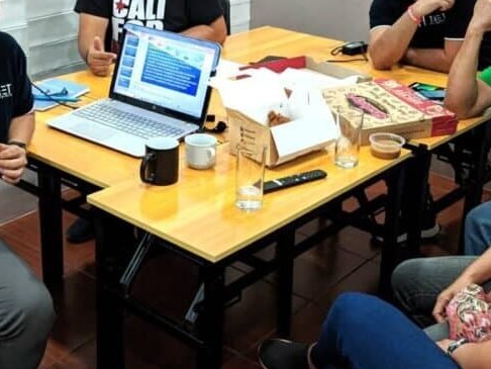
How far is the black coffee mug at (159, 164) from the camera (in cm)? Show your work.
Edge pixels: (159, 137), (159, 186)
Real size ≈ 11.6 cm
Size in pixels = 186 - 137 = 49 px
Focal length ≈ 740 px
Depth = focal length · real size / size in pixels = 740 · 11.6 / 49 = 175.2 cm
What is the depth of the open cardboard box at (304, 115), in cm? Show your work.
Edge pixels: (211, 80), (357, 80)
Real size ≈ 37.7 cm
Size in pixels = 357 - 211 = 146 px
Depth = focal length · real size / size in pixels = 740 · 37.7 / 146 = 191.1 cm
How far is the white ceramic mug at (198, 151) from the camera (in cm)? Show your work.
Edge pixels: (200, 133), (200, 170)
Real size ≈ 9.4 cm
Size in pixels = 170 - 133 = 37 px
Depth = focal length · real size / size in pixels = 740 · 9.4 / 37 = 188.0 cm
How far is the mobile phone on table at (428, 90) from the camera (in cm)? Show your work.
Edge pixels: (408, 85), (444, 94)
Real size ≈ 12.8 cm
Size in pixels = √((444 - 408)² + (94 - 85)²) = 37 px
Depth = focal length · real size / size in pixels = 740 · 12.8 / 37 = 256.0 cm
